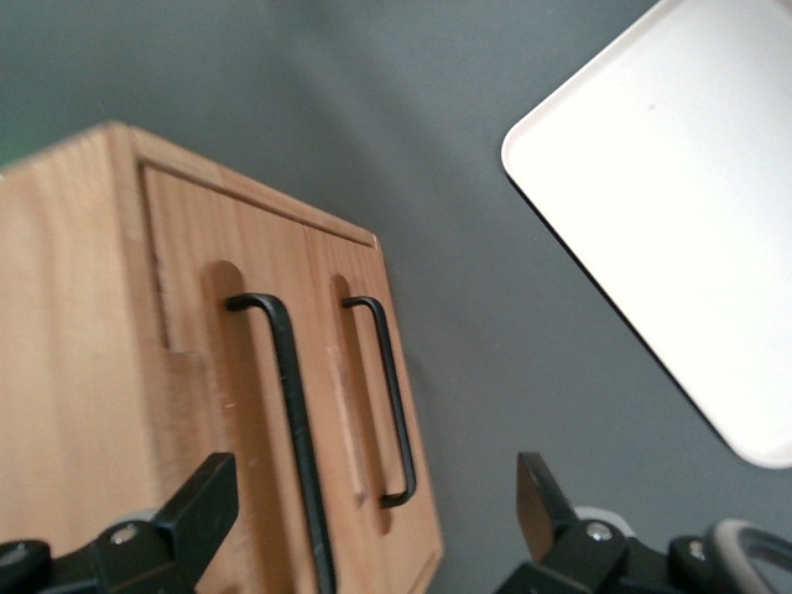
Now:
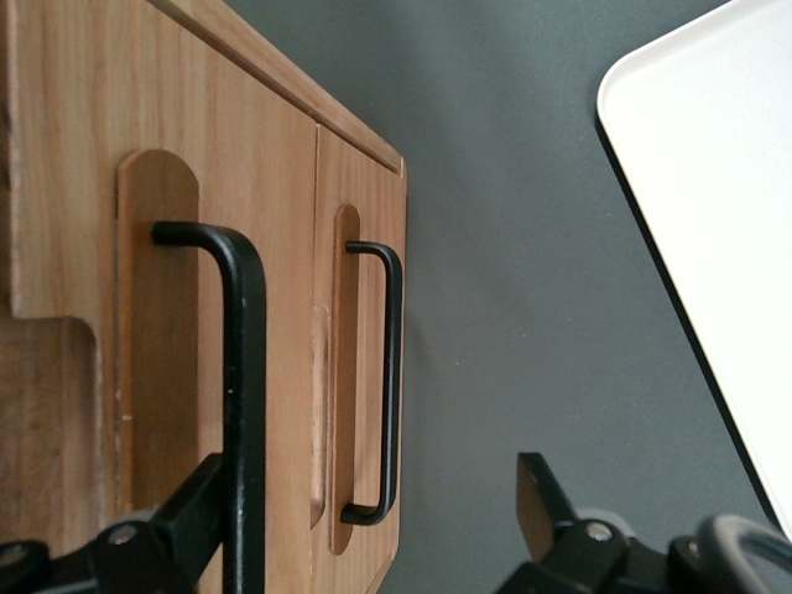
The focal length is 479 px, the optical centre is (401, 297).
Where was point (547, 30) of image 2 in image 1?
[456, 121]
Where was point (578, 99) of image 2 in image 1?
[491, 162]
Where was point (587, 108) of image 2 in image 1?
[498, 167]
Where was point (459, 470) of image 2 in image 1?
[476, 470]
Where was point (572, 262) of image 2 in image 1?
[519, 282]
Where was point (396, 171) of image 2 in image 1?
[371, 245]
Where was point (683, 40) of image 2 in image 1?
[551, 106]
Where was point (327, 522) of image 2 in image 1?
[369, 508]
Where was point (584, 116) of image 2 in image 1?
[498, 174]
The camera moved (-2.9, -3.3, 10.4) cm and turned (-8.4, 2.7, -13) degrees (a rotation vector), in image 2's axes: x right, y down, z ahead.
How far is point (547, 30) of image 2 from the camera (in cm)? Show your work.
In image 1: (456, 121)
Lens distortion: small
Without the rotation = (456, 121) rotated by (8.4, -2.7, 13) degrees = (485, 54)
Shift in x = 485 - 547 = -62 px
Pixels from centre = 485 - 401 = 84 px
Depth = (focal length * move right - pixels from centre * move ahead) / shift = (479 * (-2.9) - 84 * 10.4) / (-62) = (-1389.1 - 873.6) / (-62) = -2262.7 / (-62) = 36.5 cm
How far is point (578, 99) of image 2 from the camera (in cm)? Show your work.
In image 1: (491, 162)
Lens distortion: small
Without the rotation = (491, 162) rotated by (8.4, -2.7, 13) degrees = (509, 107)
Shift in x = 509 - 578 = -69 px
Pixels from centre = 509 - 401 = 108 px
Depth = (focal length * move right - pixels from centre * move ahead) / shift = (479 * (-2.9) - 108 * 10.4) / (-69) = (-1389.1 - 1123.2) / (-69) = -2512.3 / (-69) = 36.4 cm
